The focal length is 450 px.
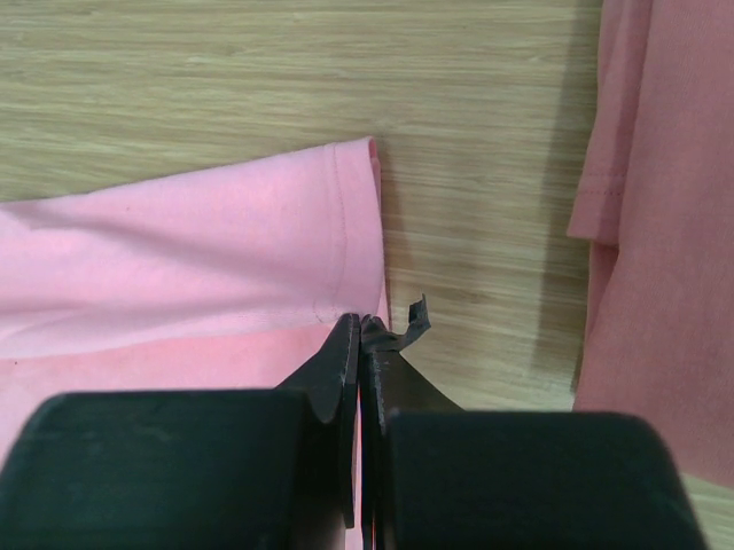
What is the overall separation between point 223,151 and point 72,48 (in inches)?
4.82

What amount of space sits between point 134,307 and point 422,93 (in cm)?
17.3

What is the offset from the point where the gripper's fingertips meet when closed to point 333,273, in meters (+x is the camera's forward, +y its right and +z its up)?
(0.049, -0.013, 0.018)

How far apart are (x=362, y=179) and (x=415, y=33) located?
2.91 inches

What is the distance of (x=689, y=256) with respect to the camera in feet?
0.41

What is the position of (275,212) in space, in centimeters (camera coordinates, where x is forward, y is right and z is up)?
(20.5, -4.2, 2.8)

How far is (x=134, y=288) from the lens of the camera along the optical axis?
0.22 m

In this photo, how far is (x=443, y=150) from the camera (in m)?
0.21

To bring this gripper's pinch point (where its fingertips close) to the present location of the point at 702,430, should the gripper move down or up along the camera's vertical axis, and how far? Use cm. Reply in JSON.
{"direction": "down", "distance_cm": 2.8}

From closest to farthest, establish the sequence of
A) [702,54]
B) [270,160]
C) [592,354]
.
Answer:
[702,54]
[592,354]
[270,160]

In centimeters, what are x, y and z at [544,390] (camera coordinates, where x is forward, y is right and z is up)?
(19.5, 7.6, -5.0)

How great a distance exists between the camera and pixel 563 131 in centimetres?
19.2

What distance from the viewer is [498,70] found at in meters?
0.20

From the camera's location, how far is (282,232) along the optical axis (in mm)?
205

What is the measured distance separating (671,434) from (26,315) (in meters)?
0.30

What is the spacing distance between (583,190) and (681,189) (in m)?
0.03

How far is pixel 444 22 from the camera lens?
0.673ft

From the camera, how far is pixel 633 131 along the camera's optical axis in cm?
14.0

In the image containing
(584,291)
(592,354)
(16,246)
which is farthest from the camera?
(16,246)

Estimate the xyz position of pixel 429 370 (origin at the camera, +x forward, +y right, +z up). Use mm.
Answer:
(208, 28, -45)

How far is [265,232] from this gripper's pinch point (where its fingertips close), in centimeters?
8.2

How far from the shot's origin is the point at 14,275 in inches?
9.71

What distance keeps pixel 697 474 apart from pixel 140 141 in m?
0.29

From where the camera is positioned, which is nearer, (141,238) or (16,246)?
(141,238)

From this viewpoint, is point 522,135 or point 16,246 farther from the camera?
point 16,246

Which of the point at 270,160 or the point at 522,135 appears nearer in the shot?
the point at 522,135

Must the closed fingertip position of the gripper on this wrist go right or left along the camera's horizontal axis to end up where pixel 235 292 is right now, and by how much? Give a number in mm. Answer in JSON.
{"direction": "left", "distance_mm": 58}
